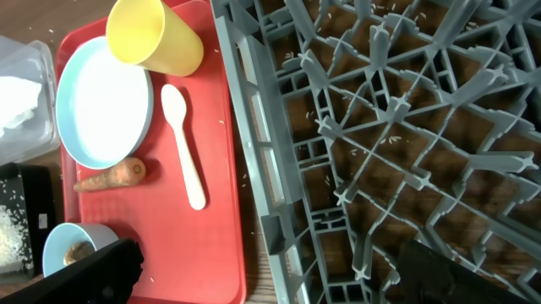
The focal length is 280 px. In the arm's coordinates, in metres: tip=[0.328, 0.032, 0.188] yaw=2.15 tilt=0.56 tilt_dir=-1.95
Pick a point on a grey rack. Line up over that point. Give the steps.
Grey rack: pixel (269, 83)
Spot straight below the gripper: (334, 190)
Offset right in the picture ≈ -0.057 m
Offset up in the picture ≈ 0.104 m
Picture right, in the arm's axes = (cos(yaw), sin(yaw)) = (cos(2.15), sin(2.15)) = (-0.547, 0.837)
Picture up, in the arm's axes = (-sin(yaw), cos(yaw)) = (-0.837, -0.547)
Move = offset right × picture right + offset up × picture up = -0.057 × (-0.547, 0.837) + 0.104 × (-0.837, -0.547) = (-0.056, -0.105) m
Goal = tip + move = (0.328, 0.032) + (-0.056, -0.105) = (0.272, -0.073) m
Length of the move = √((-0.056)² + (-0.105)²) = 0.119 m
Already lined up (within 0.02 m)? 0.119 ≥ 0.02, so no
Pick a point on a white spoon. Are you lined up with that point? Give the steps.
White spoon: pixel (173, 102)
Spot straight below the gripper: (334, 190)
Offset right in the picture ≈ -0.195 m
Offset up in the picture ≈ 0.100 m
Picture right, in the arm's axes = (cos(yaw), sin(yaw)) = (cos(2.15), sin(2.15)) = (-0.547, 0.837)
Picture up, in the arm's axes = (-sin(yaw), cos(yaw)) = (-0.837, -0.547)
Move = offset right × picture right + offset up × picture up = -0.195 × (-0.547, 0.837) + 0.100 × (-0.837, -0.547) = (0.023, -0.218) m
Goal = tip + move = (0.328, 0.032) + (0.023, -0.218) = (0.351, -0.186) m
Length of the move = √(0.023² + (-0.218)²) = 0.219 m
Lined up (within 0.02 m)? 0.219 ≥ 0.02, so no
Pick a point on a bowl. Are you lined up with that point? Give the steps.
Bowl: pixel (70, 233)
Spot straight below the gripper: (334, 190)
Offset right in the picture ≈ -0.342 m
Offset up in the picture ≈ -0.072 m
Picture right, in the arm's axes = (cos(yaw), sin(yaw)) = (cos(2.15), sin(2.15)) = (-0.547, 0.837)
Picture up, in the arm's axes = (-sin(yaw), cos(yaw)) = (-0.837, -0.547)
Move = offset right × picture right + offset up × picture up = -0.342 × (-0.547, 0.837) + (-0.072) × (-0.837, -0.547) = (0.247, -0.247) m
Goal = tip + move = (0.328, 0.032) + (0.247, -0.247) = (0.575, -0.215) m
Length of the move = √(0.247² + (-0.247)²) = 0.349 m
Lined up (within 0.02 m)? 0.349 ≥ 0.02, so no
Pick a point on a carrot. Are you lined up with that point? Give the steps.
Carrot: pixel (124, 176)
Spot straight below the gripper: (334, 190)
Offset right in the picture ≈ -0.252 m
Offset up in the picture ≈ 0.008 m
Picture right, in the arm's axes = (cos(yaw), sin(yaw)) = (cos(2.15), sin(2.15)) = (-0.547, 0.837)
Picture up, in the arm's axes = (-sin(yaw), cos(yaw)) = (-0.837, -0.547)
Move = offset right × picture right + offset up × picture up = -0.252 × (-0.547, 0.837) + 0.008 × (-0.837, -0.547) = (0.131, -0.215) m
Goal = tip + move = (0.328, 0.032) + (0.131, -0.215) = (0.459, -0.183) m
Length of the move = √(0.131² + (-0.215)²) = 0.252 m
Lined up (within 0.02 m)? 0.252 ≥ 0.02, so no
